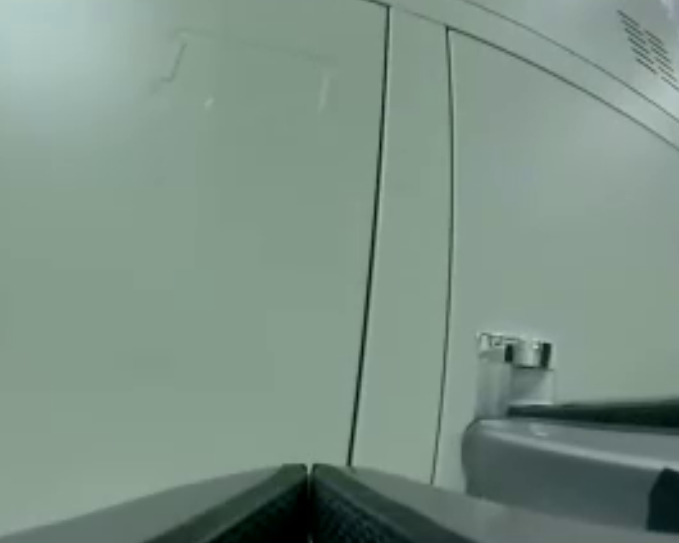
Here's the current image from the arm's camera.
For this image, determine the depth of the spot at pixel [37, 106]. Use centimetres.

10.5 cm

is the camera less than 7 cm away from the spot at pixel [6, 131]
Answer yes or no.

no

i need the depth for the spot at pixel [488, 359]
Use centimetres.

13.6 cm

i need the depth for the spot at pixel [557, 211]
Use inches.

6.5 in

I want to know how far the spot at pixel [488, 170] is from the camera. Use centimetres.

15.6 cm

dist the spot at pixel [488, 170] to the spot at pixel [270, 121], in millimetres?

91 mm

